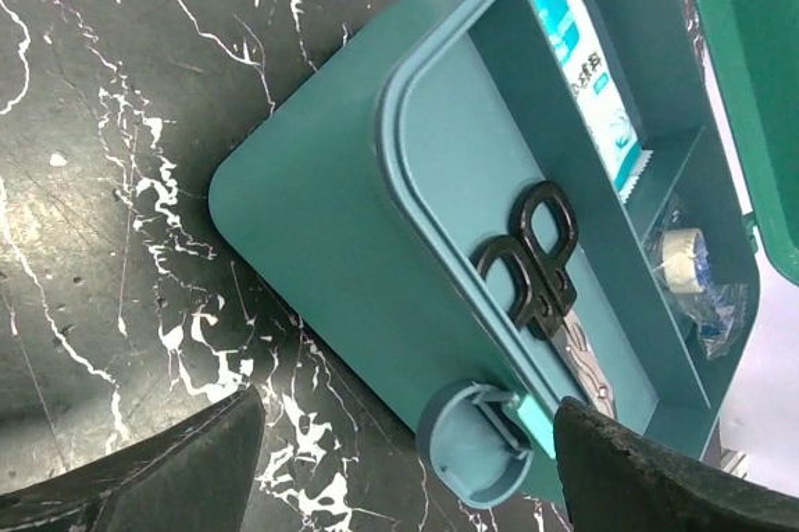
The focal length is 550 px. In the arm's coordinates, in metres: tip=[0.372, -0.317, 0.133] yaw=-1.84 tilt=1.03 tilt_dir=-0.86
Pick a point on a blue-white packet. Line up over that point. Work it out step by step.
Blue-white packet: pixel (567, 24)
Going straight down, the gripper lands at: (227, 366)
Error right in the picture ≈ 0.080 m
Error up in the picture ≈ 0.129 m
Picture right, in the arm's axes = (cos(yaw), sin(yaw)) = (cos(-1.84), sin(-1.84)) = (-0.266, -0.964)
Picture up, in the arm's axes = (-sin(yaw), cos(yaw)) = (0.964, -0.266)
Move = error right · picture right + error up · picture up = 0.080 · (-0.266, -0.964) + 0.129 · (0.964, -0.266) = (0.103, -0.111) m
Target = tip + move = (0.372, -0.317) + (0.103, -0.111) = (0.475, -0.428) m
Length of the move = √(0.103² + (-0.111)²) = 0.151 m
Lined up to begin with (within 0.02 m)? 0.151 ≥ 0.02, so no
